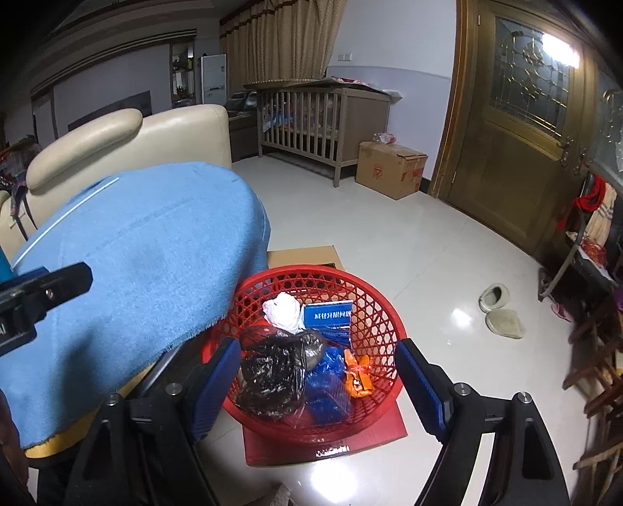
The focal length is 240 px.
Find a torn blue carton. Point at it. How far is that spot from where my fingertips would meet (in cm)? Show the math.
Where the fingertips would meet: pixel (317, 340), depth ≈ 12.9 cm
Torn blue carton: pixel (321, 313), depth ≈ 34.1 cm
Ahead = object depth - fingertip depth = 34.1 - 12.9 = 21.2 cm
Right of the fingertips ≈ 0.8 cm
Down from the fingertips ≈ 2.0 cm
Total distance = sqrt(ahead^2 + right^2 + down^2) = sqrt(21.2^2 + 0.8^2 + 2.0^2) = 21.3 cm
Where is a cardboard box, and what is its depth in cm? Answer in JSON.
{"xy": [390, 169], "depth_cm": 169.3}
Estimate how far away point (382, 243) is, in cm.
136.7
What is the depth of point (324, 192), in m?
1.832
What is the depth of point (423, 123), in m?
1.642
